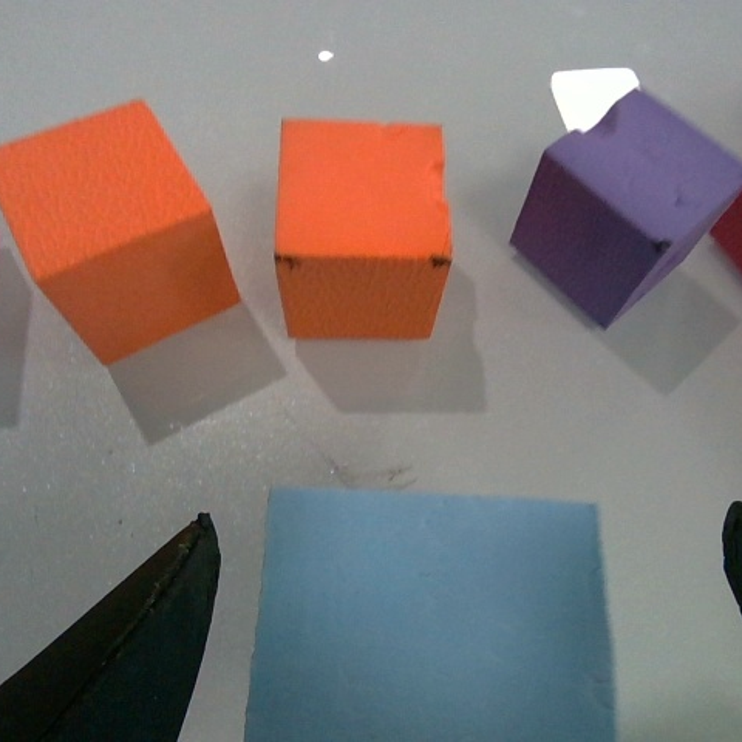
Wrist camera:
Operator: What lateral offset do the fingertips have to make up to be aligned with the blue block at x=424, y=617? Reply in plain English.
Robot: 0.5cm to the left.
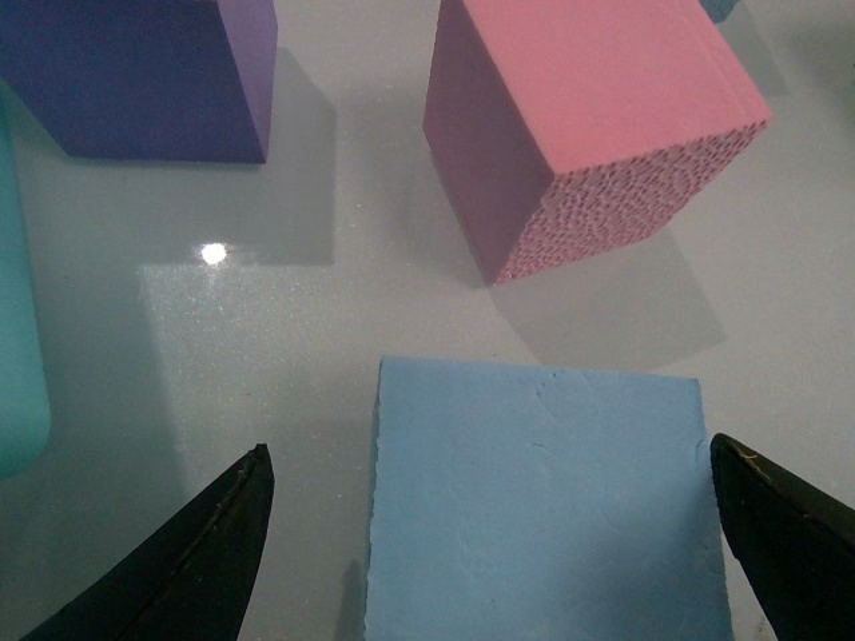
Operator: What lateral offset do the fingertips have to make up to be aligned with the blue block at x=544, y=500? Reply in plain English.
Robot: 1.0cm to the right.
